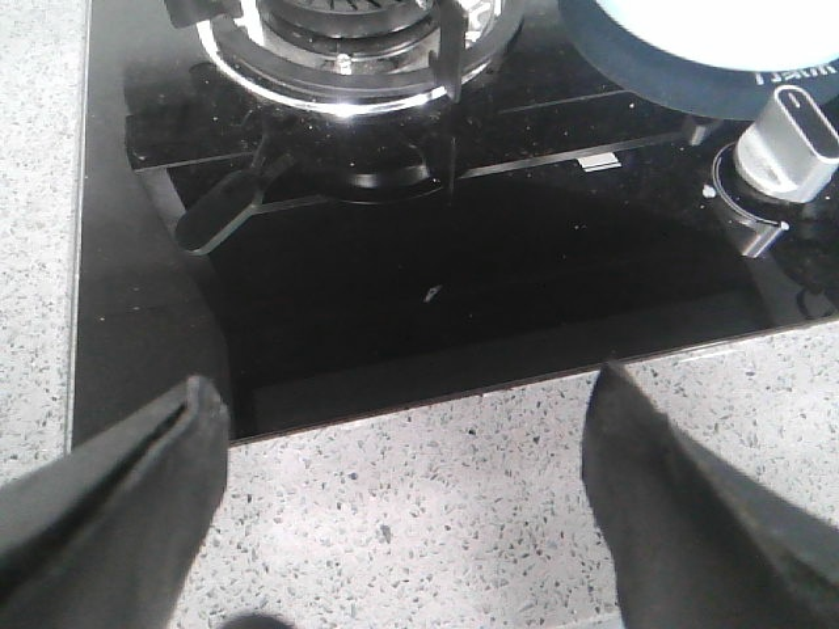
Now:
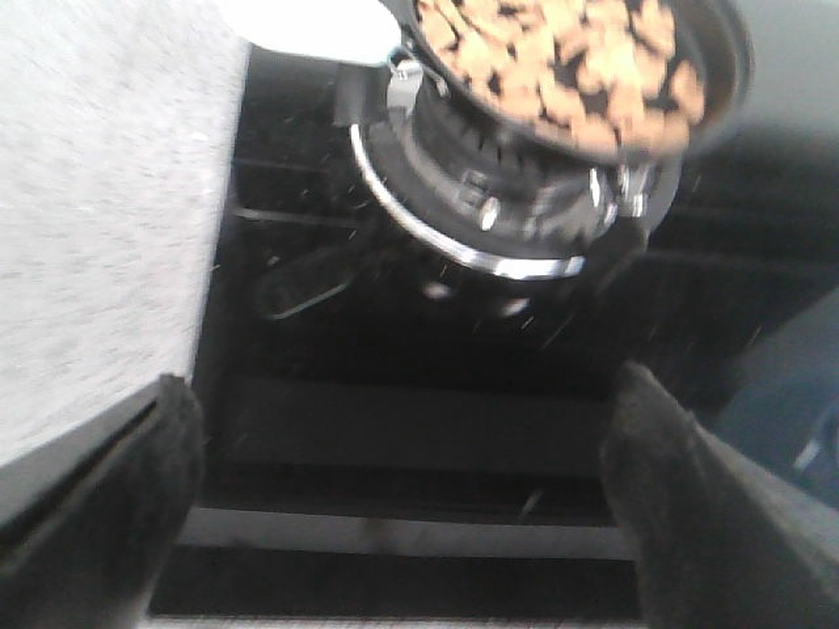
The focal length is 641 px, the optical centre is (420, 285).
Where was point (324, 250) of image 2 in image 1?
[193, 143]
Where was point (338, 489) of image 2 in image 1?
[242, 335]
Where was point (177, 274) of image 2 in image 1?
[56, 197]
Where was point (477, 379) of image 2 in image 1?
[364, 214]
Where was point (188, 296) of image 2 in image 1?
[69, 212]
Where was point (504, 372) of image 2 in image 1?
[389, 202]
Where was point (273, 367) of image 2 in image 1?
[160, 250]
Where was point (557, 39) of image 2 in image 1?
out of view
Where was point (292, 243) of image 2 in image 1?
[162, 144]
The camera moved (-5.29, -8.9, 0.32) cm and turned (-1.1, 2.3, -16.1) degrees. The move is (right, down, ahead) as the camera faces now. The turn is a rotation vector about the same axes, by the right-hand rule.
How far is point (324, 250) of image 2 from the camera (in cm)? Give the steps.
In image 1: (193, 143)
Lens distortion: small
With the camera's turn undone = (193, 143) rotated by (1.1, -2.3, 16.1) degrees = (214, 66)
Parallax in y = 66 - 250 = -184 px
Pixels from centre = 66 - 285 = -219 px
Depth = (focal length * move down - pixels from centre * move ahead) / parallax = (641 * (-8.9) - (-219) * 0.32) / (-184) = (-5704.9 - (-70.08)) / (-184) = -5634.82 / (-184) = 30.6 cm
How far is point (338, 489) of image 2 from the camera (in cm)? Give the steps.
In image 1: (242, 335)
Lens distortion: small
With the camera's turn undone = (242, 335) rotated by (1.1, -2.3, 16.1) degrees = (209, 268)
Parallax in y = 268 - 489 = -221 px
Pixels from centre = 268 - 285 = -17 px
Depth = (focal length * move down - pixels from centre * move ahead) / parallax = (641 * (-8.9) - (-17) * 0.32) / (-221) = (-5704.9 - (-5.44)) / (-221) = -5699.46 / (-221) = 25.8 cm
